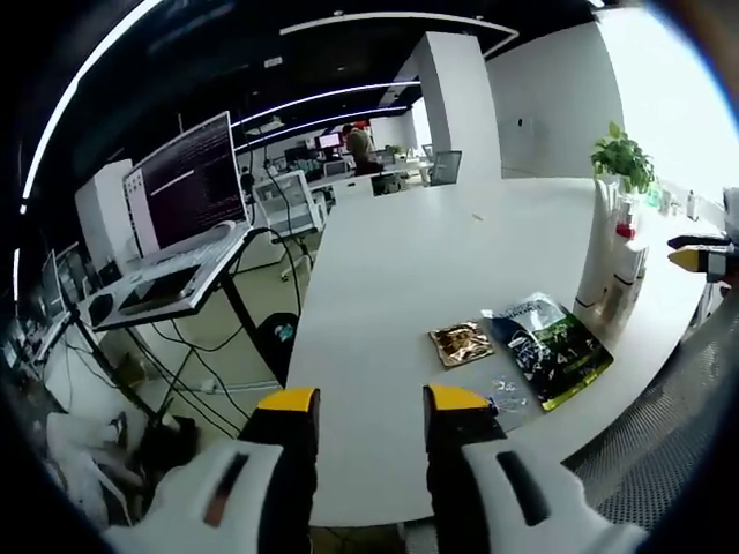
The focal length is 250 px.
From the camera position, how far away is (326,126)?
15.830 ft

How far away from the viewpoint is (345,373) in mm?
263

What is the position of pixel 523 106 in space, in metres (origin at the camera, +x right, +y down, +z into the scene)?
(2.109, -2.395, 2.302)

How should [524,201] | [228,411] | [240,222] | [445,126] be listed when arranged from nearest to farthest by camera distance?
[240,222] < [524,201] < [228,411] < [445,126]

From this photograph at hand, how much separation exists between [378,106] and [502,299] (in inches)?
236.66

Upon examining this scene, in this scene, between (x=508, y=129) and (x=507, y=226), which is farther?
(x=508, y=129)

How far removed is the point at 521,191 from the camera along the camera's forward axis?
85.1 cm

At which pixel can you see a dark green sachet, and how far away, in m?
[550,345], 0.215 m

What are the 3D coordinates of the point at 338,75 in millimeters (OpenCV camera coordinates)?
(-648, -3753, 3356)

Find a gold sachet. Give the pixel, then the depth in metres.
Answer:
[462,343], 0.264 metres

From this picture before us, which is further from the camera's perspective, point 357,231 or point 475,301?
point 357,231

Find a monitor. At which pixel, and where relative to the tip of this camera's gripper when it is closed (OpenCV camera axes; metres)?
(191,186), offset (-0.363, -0.232, 0.237)

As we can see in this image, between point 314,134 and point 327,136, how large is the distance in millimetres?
545

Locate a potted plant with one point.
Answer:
[624, 159]

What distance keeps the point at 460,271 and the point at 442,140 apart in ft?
9.816

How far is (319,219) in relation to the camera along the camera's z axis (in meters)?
1.963

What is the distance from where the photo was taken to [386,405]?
216mm

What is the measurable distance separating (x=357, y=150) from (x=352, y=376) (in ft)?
13.566

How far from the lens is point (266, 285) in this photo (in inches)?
88.37

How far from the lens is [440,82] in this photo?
2.163 m

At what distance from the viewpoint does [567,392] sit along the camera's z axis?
161 millimetres
